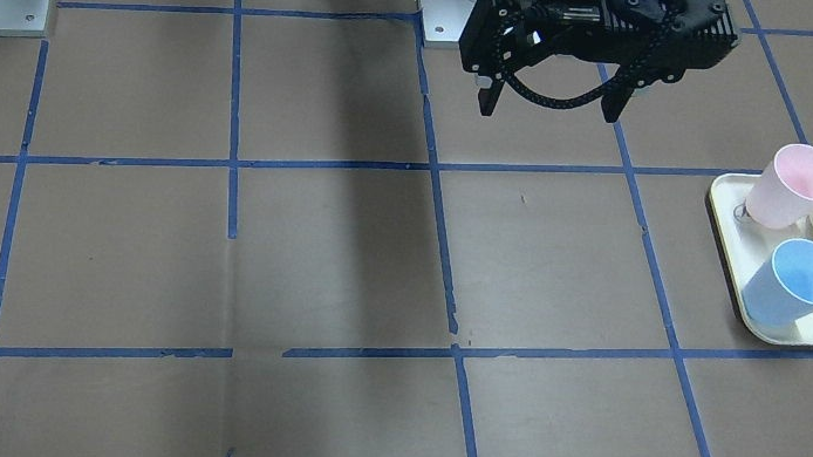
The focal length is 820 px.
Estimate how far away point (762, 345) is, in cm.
87.7
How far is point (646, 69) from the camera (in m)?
0.55
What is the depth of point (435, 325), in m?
0.88
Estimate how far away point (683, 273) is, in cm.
92.1
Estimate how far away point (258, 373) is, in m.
0.84
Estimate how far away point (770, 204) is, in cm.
92.3
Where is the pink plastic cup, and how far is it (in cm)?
(798, 177), 94.2 cm
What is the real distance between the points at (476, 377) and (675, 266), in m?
0.28
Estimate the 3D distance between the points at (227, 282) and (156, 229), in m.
0.11
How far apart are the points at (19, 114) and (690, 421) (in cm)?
82.9
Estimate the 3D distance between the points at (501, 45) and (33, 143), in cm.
61.4
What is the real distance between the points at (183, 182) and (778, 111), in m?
0.76
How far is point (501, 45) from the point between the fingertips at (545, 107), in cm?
6.8
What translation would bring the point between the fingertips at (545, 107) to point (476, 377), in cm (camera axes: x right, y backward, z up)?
0.5, -25.2, -24.4
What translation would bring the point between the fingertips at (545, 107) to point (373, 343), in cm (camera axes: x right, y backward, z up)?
-10.2, -26.4, -21.0
